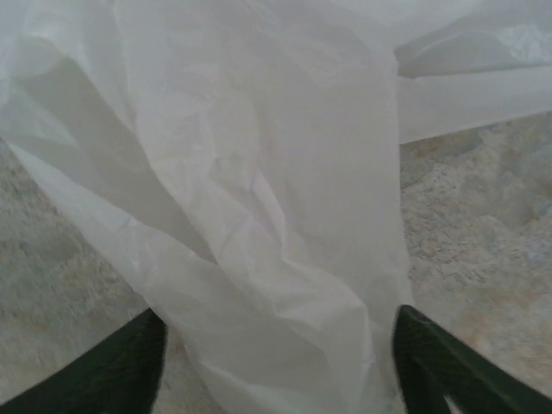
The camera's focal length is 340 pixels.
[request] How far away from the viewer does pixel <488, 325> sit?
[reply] 4.7 in.
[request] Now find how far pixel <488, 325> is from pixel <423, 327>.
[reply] 2.3 in.
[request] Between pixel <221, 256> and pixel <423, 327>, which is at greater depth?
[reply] Pixel <221, 256>.
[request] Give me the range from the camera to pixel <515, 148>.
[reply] 5.4 in.
